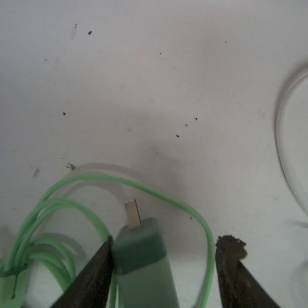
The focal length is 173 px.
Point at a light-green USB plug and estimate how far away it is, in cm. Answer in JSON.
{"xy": [141, 255], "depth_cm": 7.9}
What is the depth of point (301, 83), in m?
0.154
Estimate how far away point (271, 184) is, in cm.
14.1
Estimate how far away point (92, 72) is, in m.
0.145
